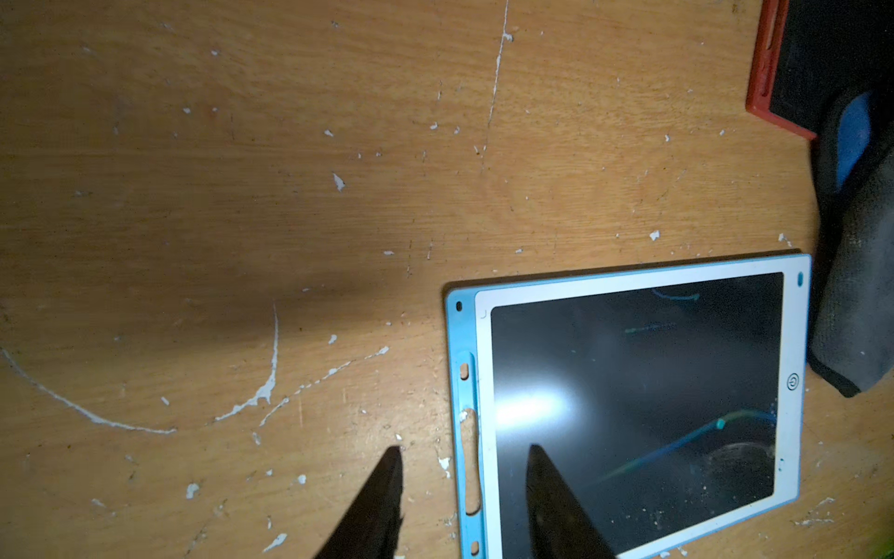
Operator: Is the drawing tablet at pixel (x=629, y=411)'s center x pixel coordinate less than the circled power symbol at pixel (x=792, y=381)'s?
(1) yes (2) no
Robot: (1) yes
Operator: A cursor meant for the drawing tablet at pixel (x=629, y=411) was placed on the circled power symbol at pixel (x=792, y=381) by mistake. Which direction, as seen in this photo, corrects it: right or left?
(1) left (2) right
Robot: (1) left
